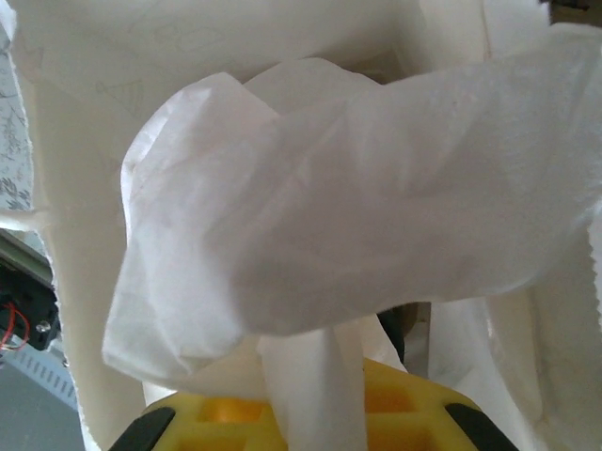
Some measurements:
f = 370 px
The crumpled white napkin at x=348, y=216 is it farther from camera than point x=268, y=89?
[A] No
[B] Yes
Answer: [A]
